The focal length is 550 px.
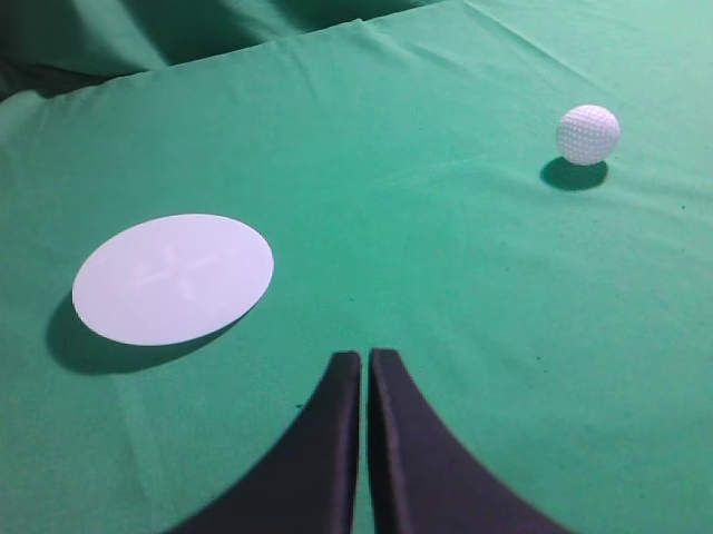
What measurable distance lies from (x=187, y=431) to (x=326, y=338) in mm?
83

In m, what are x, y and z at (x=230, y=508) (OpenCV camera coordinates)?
(-0.015, 0.030, 0.064)

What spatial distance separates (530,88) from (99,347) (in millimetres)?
402

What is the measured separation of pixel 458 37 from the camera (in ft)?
2.006

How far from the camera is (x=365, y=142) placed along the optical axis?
1.506 feet

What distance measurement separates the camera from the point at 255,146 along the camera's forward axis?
48.1 cm

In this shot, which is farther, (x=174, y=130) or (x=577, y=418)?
(x=174, y=130)

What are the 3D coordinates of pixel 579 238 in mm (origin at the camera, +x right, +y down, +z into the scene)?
(135, -5, 333)

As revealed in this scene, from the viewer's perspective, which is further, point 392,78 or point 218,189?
point 392,78

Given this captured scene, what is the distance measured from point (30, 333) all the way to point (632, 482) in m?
0.329

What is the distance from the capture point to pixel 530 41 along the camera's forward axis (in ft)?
1.878

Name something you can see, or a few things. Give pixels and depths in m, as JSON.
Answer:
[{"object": "flat white round plate", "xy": [173, 277], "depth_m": 0.347}]

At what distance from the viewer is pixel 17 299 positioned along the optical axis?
359 millimetres

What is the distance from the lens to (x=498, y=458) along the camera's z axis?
0.773 feet

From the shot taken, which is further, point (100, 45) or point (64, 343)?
point (100, 45)

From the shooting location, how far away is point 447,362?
277 millimetres

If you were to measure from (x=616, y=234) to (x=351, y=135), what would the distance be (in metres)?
0.232

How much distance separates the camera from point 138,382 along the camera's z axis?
0.962 ft
